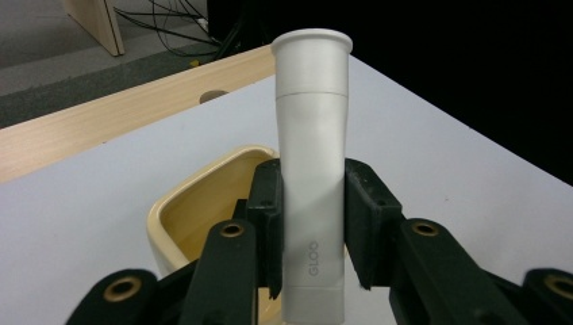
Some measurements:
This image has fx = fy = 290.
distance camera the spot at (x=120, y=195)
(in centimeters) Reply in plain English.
26.2 cm or so.
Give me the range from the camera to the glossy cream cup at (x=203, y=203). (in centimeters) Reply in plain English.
I'd say 16.8 cm.
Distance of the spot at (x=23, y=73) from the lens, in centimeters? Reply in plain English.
Around 134.9 cm.
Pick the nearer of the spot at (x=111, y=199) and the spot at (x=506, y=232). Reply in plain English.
the spot at (x=111, y=199)
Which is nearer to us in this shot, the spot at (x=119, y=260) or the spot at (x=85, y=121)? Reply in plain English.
The spot at (x=119, y=260) is closer.
